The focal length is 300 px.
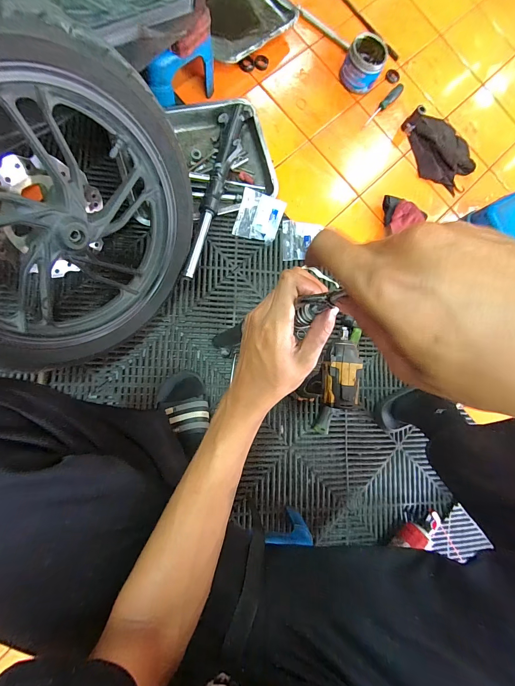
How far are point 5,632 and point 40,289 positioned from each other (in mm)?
413

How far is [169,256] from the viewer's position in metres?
0.601

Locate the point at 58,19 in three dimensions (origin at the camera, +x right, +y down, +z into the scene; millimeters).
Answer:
(-214, -348, 320)

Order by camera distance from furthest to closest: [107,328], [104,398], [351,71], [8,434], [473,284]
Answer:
[351,71]
[104,398]
[107,328]
[8,434]
[473,284]

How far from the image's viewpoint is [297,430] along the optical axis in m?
0.710

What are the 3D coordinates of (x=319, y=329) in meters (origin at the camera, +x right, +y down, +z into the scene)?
(0.054, -0.012, 0.262)

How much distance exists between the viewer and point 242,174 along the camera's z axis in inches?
29.17

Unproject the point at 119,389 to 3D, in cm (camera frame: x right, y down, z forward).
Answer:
(-30.4, 10.1, 65.1)

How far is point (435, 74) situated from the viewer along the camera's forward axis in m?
0.896

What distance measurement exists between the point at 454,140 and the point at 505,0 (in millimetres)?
576

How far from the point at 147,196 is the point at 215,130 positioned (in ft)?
1.136

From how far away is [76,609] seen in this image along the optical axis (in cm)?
24.6

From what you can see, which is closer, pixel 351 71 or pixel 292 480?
pixel 292 480

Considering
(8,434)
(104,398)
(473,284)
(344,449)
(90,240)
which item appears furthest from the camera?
(344,449)

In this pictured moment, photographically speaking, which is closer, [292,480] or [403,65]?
[292,480]

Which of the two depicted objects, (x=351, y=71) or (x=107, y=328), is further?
(x=351, y=71)

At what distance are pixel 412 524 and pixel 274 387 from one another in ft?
2.174

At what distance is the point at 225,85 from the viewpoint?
764mm

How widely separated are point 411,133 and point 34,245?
3.154 ft

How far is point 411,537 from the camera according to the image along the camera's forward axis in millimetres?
668

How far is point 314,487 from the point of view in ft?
2.303

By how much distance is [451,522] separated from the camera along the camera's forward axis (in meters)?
0.690

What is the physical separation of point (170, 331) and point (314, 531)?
567 mm
